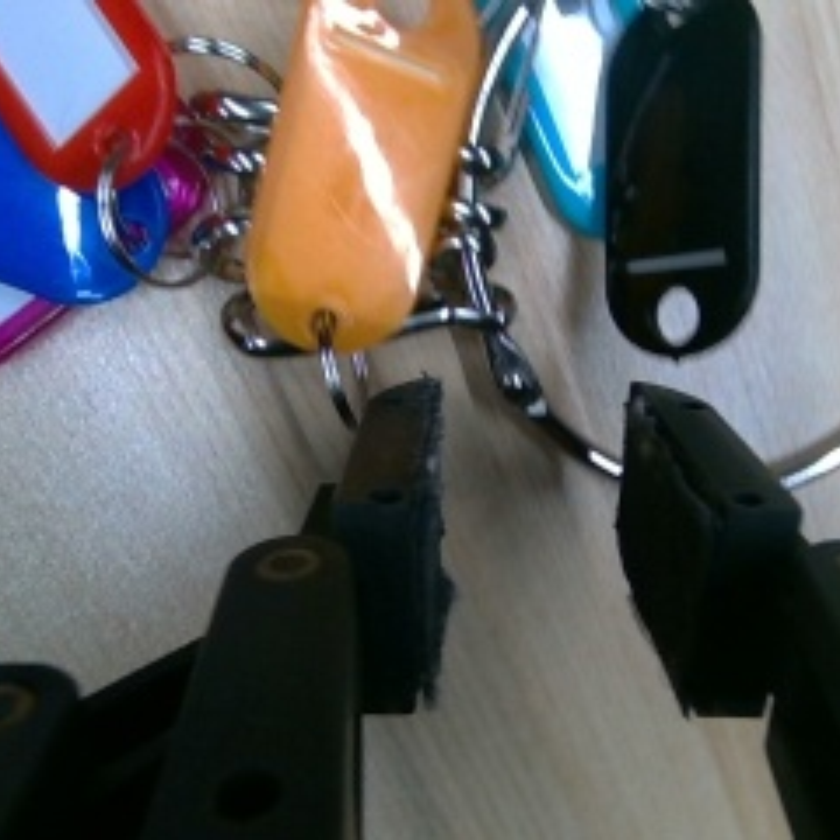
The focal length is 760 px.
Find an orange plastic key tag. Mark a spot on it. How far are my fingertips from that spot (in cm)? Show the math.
Where the fingertips would meet: pixel (530, 478), depth ≈ 11.2 cm
Orange plastic key tag: pixel (383, 78), depth ≈ 9.0 cm
Ahead = object depth - fingertip depth = 9.0 - 11.2 = -2.2 cm
Right of the fingertips ≈ -1.9 cm
Down from the fingertips ≈ -4.9 cm
Total distance = √(ahead² + right² + down²) = √((-2.2)² + (-1.9)² + (-4.9)²) = 5.7 cm
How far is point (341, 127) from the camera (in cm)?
9.0
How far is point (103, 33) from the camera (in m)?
0.09
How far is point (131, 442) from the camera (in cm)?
10.6
